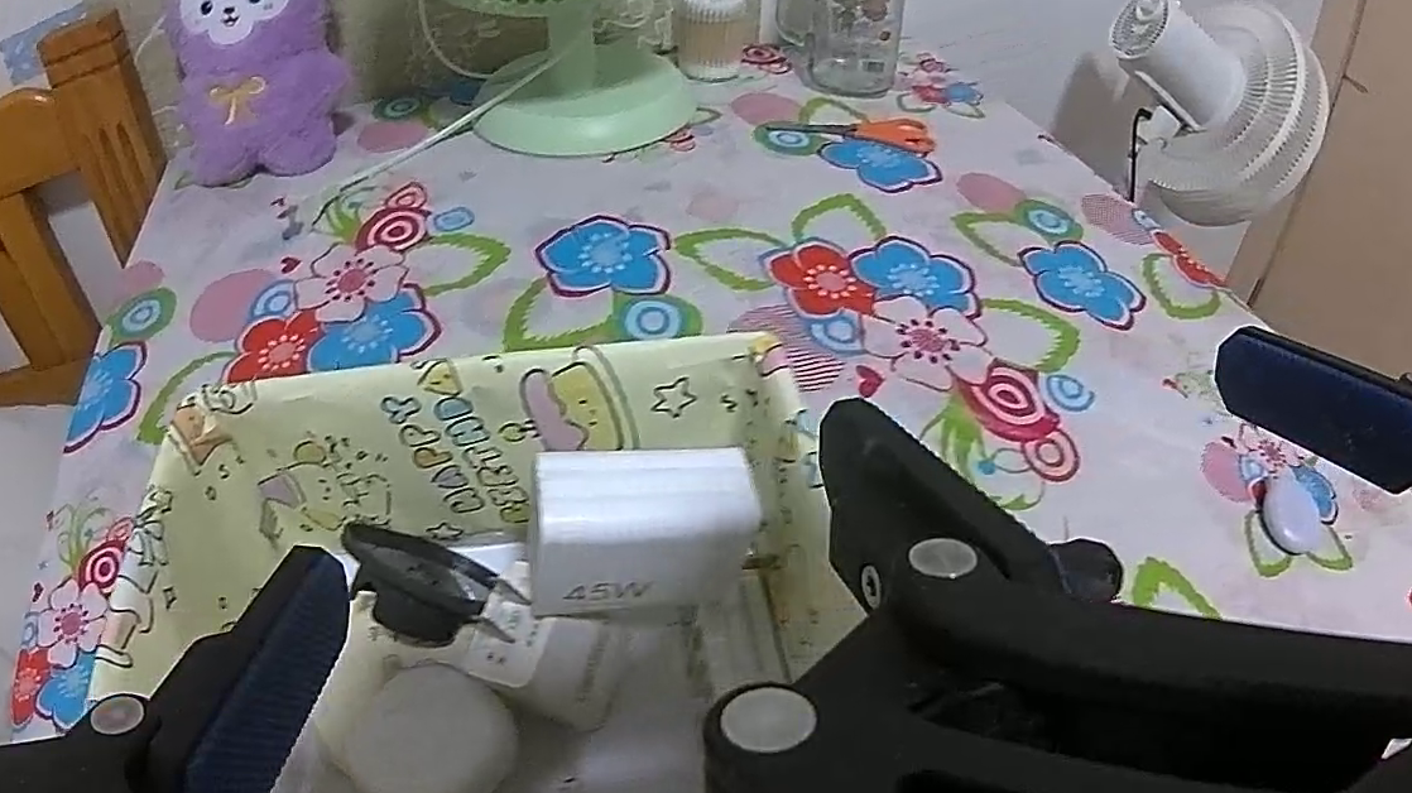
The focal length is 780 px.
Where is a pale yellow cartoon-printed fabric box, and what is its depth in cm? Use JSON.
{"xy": [269, 466], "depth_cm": 24.5}
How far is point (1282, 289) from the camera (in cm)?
103.7
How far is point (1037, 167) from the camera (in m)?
0.512
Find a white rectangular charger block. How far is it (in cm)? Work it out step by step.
Position in the image: (640, 529)
Edges: (531, 534), (760, 527)
Size in the image = sqrt((760 - 531)^2 + (534 - 527)^2) = 229 px
True size ≈ 5.7 cm
Distance = focal length * true size / size in the image = 780 * 5.7 / 229 = 19.4 cm
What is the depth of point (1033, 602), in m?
0.062
